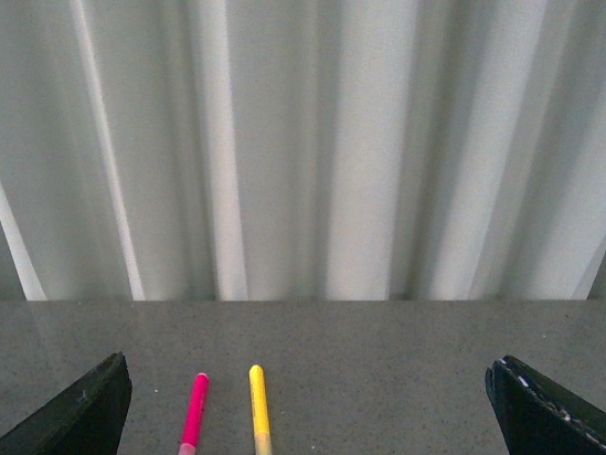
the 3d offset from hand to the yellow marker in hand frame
Move the gripper 1.6 cm left, 28.1 cm down and 24.1 cm forward.
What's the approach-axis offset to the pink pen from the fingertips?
About 22.8 cm along the axis.
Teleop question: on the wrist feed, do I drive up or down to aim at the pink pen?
Down, in the image.
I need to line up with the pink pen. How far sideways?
Approximately 8.2 cm left.
